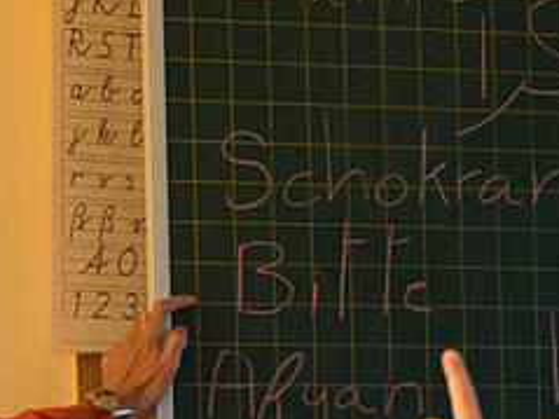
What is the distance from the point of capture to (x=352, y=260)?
9.39ft

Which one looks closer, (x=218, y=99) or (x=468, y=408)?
(x=468, y=408)

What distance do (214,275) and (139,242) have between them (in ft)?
0.67

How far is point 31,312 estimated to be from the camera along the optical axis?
9.74ft

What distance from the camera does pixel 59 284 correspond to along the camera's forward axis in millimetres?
2945

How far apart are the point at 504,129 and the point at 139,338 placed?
638 mm

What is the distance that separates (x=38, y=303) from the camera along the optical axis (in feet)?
9.75

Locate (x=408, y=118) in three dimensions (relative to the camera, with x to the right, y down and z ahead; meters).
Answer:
(0.19, -0.14, 2.90)

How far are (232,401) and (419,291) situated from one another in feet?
1.06

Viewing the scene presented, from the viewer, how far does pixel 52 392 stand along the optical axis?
2954 mm

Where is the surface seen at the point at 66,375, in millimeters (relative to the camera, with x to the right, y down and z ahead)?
(-321, 252, 2953)

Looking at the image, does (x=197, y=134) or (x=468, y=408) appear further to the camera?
(x=197, y=134)

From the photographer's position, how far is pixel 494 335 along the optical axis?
289 centimetres

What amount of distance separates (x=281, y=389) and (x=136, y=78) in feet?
1.79

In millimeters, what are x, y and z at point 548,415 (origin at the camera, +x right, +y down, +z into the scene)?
(403, 309, 2889)

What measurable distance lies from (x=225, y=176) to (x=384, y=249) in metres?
0.26

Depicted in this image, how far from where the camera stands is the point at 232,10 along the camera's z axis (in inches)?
113

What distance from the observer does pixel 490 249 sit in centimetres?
290

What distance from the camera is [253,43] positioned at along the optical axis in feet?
9.42

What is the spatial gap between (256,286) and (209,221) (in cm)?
12
